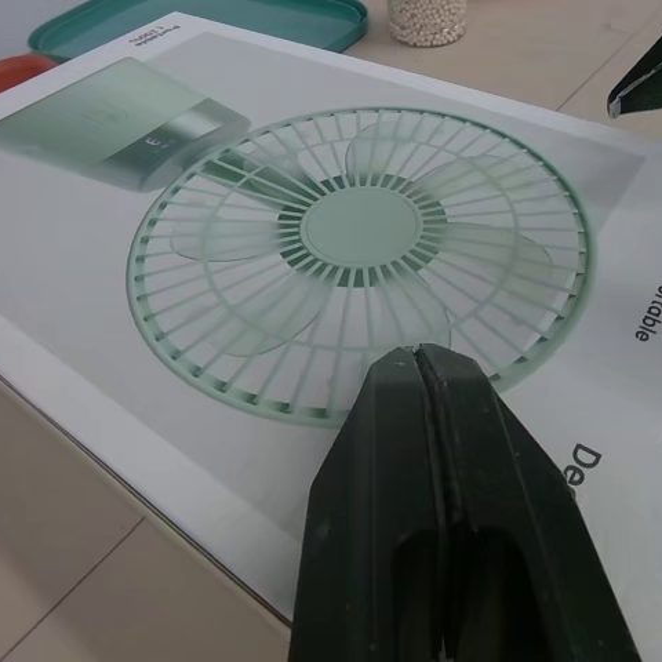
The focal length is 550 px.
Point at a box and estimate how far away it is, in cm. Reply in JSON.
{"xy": [211, 214], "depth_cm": 13.7}
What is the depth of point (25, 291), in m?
0.12
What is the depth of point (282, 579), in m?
0.08
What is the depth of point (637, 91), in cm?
12.5
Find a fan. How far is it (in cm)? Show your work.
Position in the image: (339, 237)
Endpoints: (133, 312), (582, 213)
Size in pixels = √((582 - 133)² + (312 - 213)²) = 460 px
True size ≈ 10.6 cm
Depth = focal length · true size / size in pixels = 550 · 10.6 / 460 = 12.7 cm
